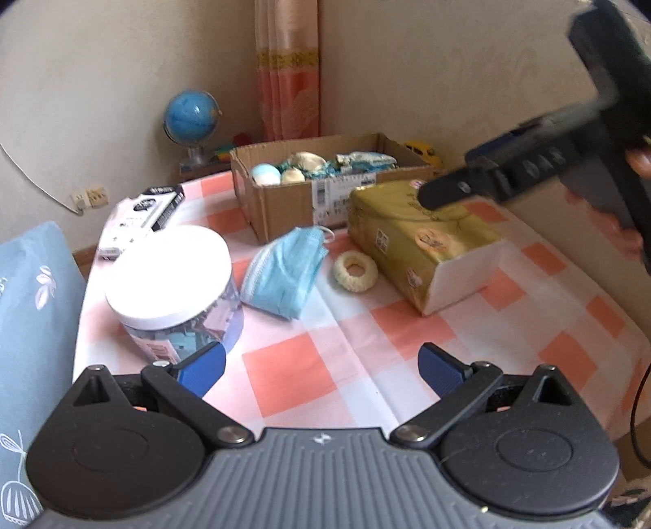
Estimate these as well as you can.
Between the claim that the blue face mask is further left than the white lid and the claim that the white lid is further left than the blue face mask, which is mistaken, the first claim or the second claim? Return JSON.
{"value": "the first claim"}
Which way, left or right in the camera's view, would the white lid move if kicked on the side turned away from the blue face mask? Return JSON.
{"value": "right"}
